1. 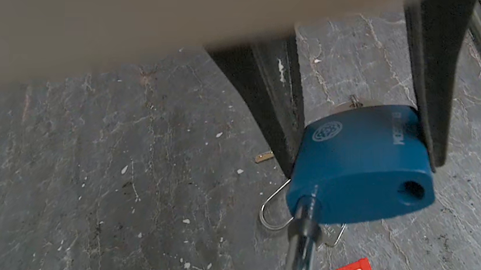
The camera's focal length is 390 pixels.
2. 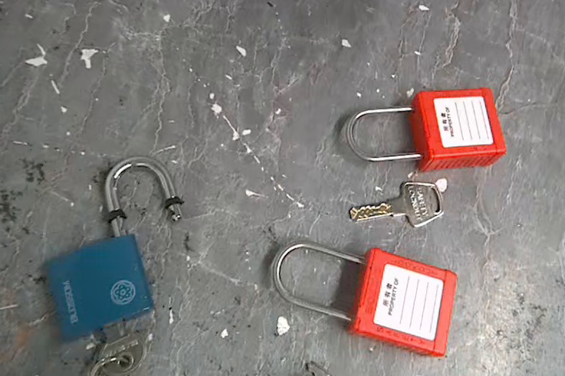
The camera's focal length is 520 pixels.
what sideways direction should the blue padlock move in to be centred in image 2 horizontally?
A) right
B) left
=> A)
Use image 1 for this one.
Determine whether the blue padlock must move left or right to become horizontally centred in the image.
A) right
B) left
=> B)
